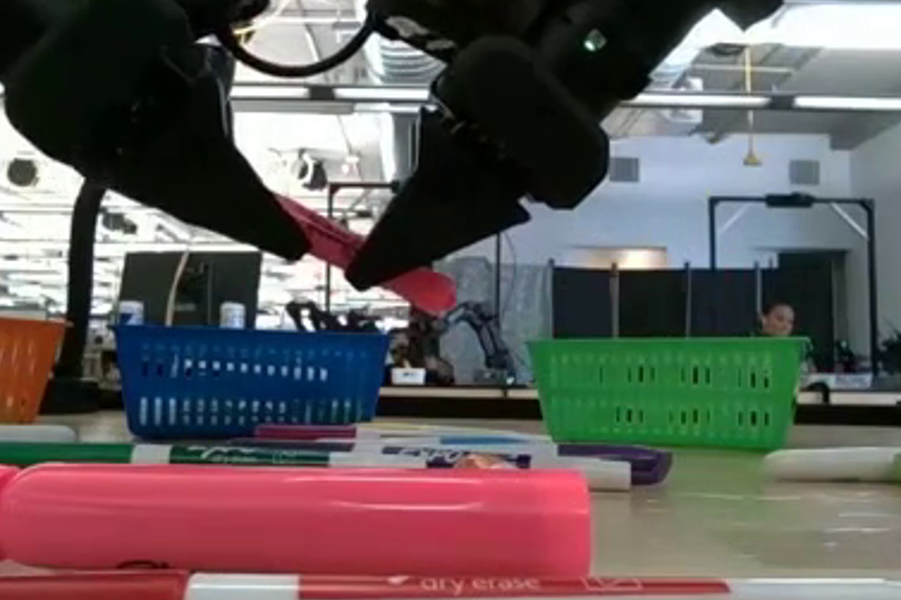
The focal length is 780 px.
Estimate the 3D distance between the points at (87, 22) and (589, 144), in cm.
15.8
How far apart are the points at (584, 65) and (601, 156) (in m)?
0.076
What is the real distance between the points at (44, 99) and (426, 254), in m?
0.149
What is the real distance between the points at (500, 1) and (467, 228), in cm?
9.1
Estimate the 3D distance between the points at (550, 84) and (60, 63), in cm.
14.9
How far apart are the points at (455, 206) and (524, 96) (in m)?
0.075
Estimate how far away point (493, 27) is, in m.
0.308
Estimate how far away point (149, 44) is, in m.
0.235
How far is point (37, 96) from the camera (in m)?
0.231
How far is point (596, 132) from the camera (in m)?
0.252
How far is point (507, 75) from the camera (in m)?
0.246
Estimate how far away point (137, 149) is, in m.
0.284
